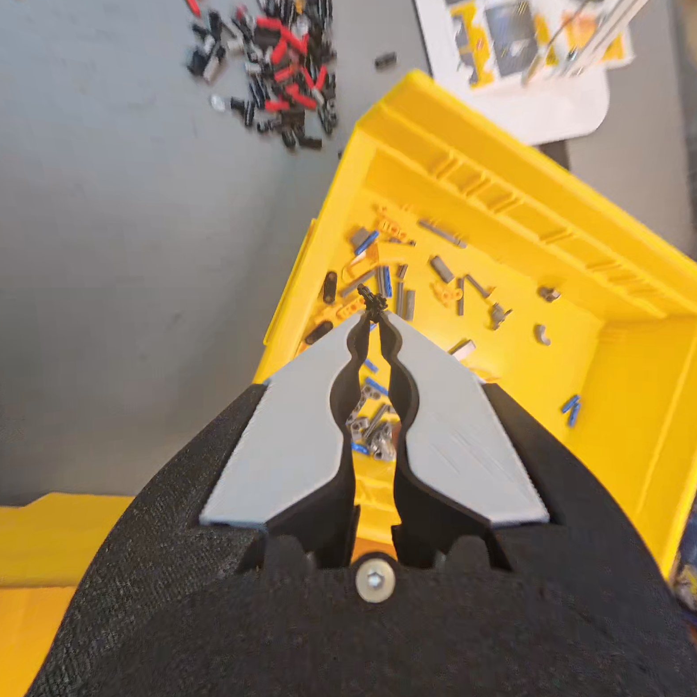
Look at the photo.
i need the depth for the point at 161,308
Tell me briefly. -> The distance between the lens and the point at 161,308 is 24.3 cm.
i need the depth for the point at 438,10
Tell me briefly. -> The distance between the lens and the point at 438,10 is 26.3 cm.
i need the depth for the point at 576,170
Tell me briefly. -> The distance between the lens and the point at 576,170 is 30.5 cm.
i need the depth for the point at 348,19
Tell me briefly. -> The distance between the lens and the point at 348,19 is 25.5 cm.
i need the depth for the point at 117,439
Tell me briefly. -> The distance between the lens and the point at 117,439 is 24.1 cm.
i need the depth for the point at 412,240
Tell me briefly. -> The distance between the lens and the point at 412,240 is 27.1 cm.
